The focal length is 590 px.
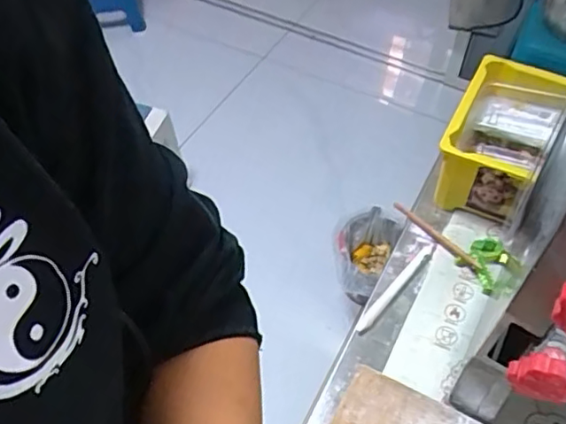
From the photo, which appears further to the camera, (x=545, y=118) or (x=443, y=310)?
(x=545, y=118)

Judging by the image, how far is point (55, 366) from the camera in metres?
0.222

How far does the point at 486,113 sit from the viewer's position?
744 mm

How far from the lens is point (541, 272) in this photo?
35.3 centimetres

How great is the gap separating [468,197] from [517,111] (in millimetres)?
138

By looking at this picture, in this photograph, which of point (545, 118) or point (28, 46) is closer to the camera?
point (28, 46)

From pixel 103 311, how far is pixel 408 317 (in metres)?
0.447

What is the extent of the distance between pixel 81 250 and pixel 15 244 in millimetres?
29

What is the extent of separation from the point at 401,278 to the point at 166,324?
387mm

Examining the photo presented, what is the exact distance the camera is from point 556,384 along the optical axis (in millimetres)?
348

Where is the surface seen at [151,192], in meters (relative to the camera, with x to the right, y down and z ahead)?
(-0.066, -0.010, 0.302)

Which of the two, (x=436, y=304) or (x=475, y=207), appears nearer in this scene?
(x=436, y=304)

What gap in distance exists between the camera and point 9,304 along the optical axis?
0.672 ft

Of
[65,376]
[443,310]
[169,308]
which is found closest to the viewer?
[65,376]

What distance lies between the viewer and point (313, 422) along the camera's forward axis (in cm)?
56.6

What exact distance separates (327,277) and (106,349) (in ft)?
3.911

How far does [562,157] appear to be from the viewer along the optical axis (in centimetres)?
35.1

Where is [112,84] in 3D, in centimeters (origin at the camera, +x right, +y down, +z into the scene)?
(-7.7, -5.8, 27.4)

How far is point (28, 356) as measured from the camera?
0.211 metres

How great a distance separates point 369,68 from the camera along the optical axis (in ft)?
6.480

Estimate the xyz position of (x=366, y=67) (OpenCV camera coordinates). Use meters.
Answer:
(0.278, -0.481, 1.970)

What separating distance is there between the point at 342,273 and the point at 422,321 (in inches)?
29.39

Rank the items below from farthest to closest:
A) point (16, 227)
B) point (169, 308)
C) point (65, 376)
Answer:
point (169, 308) > point (65, 376) > point (16, 227)
